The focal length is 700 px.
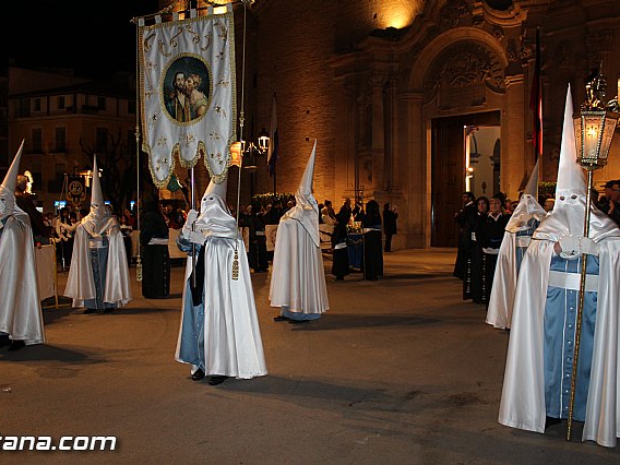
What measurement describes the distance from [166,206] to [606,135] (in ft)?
70.3

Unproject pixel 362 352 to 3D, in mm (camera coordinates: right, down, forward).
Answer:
(663, 1496, 8773)

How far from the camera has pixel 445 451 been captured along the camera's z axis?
17.1ft

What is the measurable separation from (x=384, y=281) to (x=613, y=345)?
11733 millimetres

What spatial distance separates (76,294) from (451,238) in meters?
17.2

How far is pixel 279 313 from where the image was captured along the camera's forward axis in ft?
39.8

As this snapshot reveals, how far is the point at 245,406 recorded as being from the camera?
641 centimetres

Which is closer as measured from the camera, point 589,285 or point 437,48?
point 589,285

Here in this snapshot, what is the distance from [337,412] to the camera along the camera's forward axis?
6.23 metres

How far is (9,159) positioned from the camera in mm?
60531

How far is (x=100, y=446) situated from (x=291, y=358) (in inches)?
137

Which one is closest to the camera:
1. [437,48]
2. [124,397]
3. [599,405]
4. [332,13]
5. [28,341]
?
[599,405]

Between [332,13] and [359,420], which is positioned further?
[332,13]

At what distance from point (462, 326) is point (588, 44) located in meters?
13.2

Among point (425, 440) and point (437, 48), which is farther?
point (437, 48)

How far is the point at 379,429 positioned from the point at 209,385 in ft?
7.16

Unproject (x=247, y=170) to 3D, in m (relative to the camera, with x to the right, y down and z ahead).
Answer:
(-2.97, -2.92, 33.16)

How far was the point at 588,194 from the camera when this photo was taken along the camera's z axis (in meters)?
5.37

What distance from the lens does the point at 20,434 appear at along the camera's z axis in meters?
5.62

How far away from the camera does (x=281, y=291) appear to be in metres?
11.4

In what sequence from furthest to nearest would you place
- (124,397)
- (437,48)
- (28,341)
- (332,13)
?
(332,13) → (437,48) → (28,341) → (124,397)

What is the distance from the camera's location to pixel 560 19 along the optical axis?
21.2 meters

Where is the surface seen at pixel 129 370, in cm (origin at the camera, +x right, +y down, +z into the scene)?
(-203, 155, 785)
